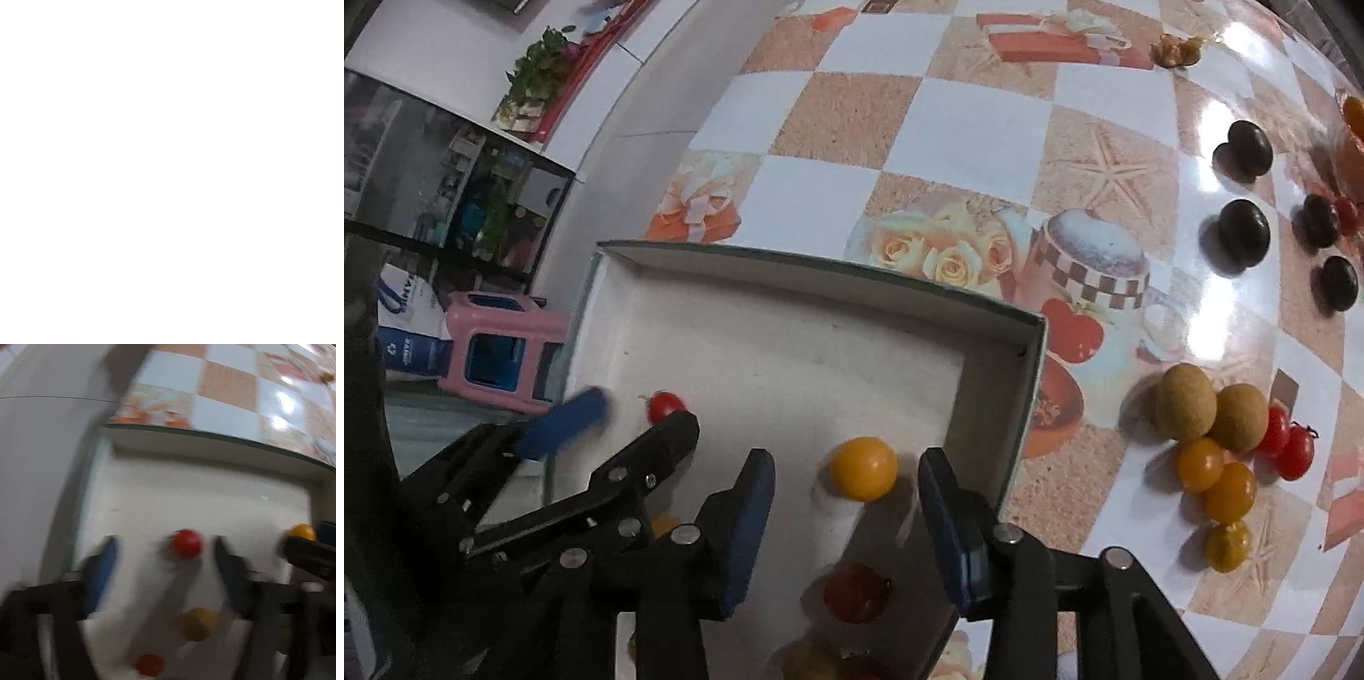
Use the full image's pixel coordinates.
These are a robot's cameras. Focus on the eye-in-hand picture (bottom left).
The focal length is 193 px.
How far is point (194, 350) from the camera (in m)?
0.19
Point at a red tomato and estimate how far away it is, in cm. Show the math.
Position in the image: (187, 543)
Edge pixels: (170, 543), (203, 543)
Apparent size = 203 - 170 = 33 px
True size ≈ 2.3 cm
Distance from the camera = focal length × true size / apparent size = 193 × 2.3 / 33 = 13.5 cm
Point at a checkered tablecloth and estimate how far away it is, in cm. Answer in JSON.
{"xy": [228, 379], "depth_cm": 18.2}
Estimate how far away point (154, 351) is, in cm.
19.2
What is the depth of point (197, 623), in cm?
10.2
